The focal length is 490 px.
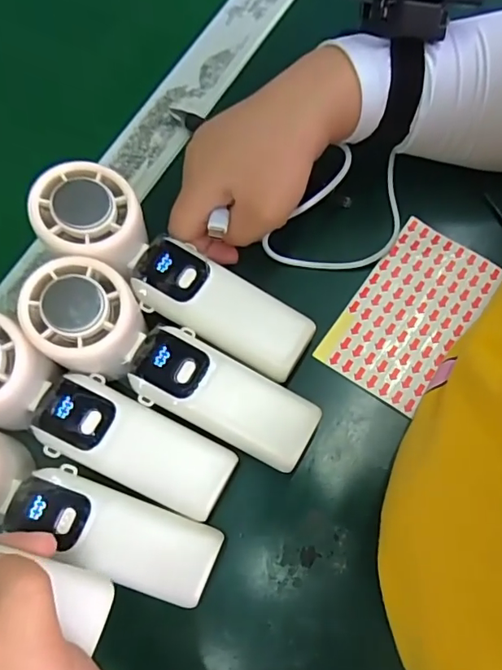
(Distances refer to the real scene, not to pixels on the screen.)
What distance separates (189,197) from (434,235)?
0.521 ft

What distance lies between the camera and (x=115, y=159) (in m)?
0.38

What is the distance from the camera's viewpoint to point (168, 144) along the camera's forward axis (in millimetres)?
378

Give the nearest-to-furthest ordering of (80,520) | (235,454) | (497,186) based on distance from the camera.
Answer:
(80,520), (235,454), (497,186)

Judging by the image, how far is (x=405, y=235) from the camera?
33.4cm

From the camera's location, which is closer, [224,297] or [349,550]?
[349,550]

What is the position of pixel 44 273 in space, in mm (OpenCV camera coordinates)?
(-102, -24, 281)

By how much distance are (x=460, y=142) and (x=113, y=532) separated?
0.30 metres

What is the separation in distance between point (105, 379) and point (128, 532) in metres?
0.09

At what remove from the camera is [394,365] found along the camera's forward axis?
0.30 metres

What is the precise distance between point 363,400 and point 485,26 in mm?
226

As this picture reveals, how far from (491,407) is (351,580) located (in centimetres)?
13.0

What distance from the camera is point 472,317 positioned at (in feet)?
1.00

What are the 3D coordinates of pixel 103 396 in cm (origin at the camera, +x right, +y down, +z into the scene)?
(-7.6, 3.9, 27.4)

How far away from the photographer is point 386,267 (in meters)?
0.33

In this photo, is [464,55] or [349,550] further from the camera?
[464,55]

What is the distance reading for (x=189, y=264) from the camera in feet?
0.99

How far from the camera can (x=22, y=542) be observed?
0.21 m

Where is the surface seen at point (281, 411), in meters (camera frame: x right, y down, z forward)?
(0.019, 0.048, 0.274)

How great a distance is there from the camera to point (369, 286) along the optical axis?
12.64 inches

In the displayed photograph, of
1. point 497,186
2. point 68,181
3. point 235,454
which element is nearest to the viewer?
point 235,454

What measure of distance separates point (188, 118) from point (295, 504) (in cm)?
27.0
